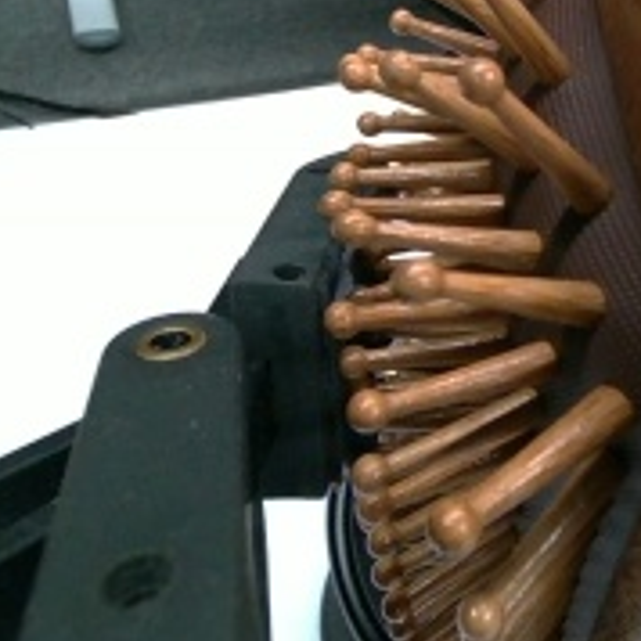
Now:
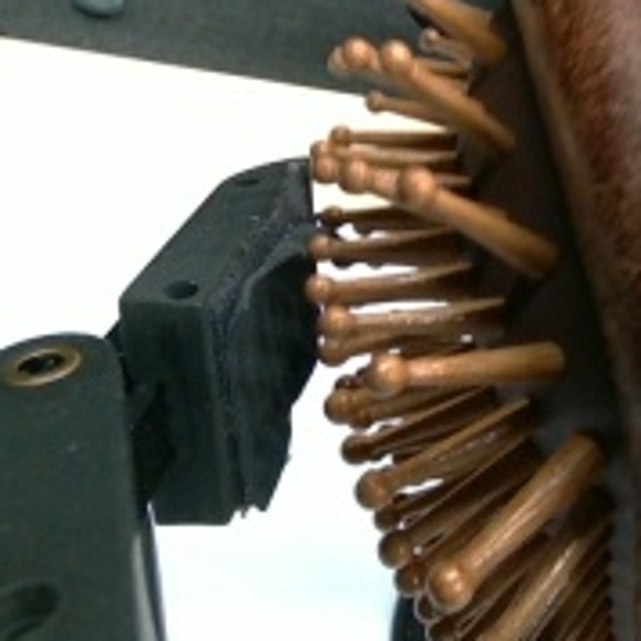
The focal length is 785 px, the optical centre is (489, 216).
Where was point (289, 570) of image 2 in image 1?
hidden
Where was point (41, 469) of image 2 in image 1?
on the gripper
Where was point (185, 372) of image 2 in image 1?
on the gripper
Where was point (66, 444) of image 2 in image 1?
on the gripper
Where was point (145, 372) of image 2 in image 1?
on the gripper
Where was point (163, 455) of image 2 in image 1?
on the gripper
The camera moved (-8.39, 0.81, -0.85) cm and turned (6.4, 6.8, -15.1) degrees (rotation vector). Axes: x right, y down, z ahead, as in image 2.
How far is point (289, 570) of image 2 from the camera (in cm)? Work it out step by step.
Match in image 1: hidden, so can't triangulate
Estimated depth ≈ 22.2 cm
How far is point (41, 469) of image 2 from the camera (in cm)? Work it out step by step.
Match in image 1: it moves with the camera, so can't triangulate
Estimated depth ≈ 6.0 cm
